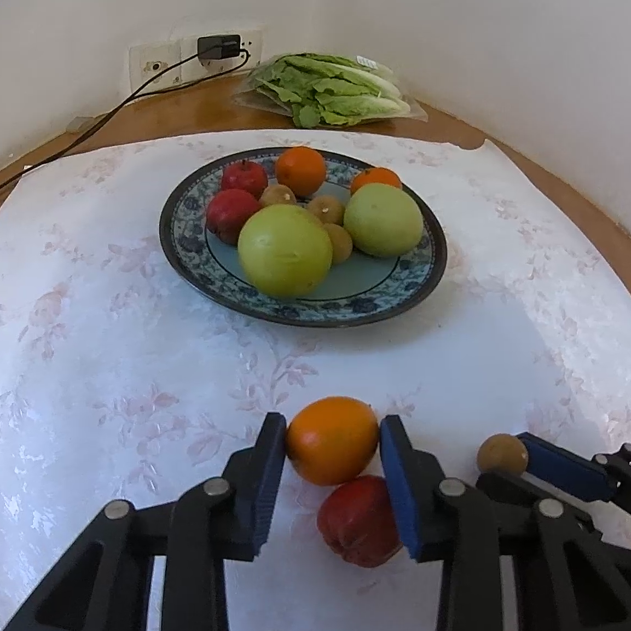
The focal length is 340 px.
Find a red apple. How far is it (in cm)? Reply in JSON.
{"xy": [360, 522], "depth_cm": 9.5}
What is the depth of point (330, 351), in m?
0.161
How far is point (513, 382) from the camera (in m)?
0.172
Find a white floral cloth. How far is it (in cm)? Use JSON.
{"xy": [70, 347], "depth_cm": 13.4}
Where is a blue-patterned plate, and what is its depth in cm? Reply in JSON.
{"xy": [213, 270], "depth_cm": 16.6}
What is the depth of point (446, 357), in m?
0.172
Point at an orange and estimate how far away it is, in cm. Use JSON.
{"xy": [331, 438], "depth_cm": 10.8}
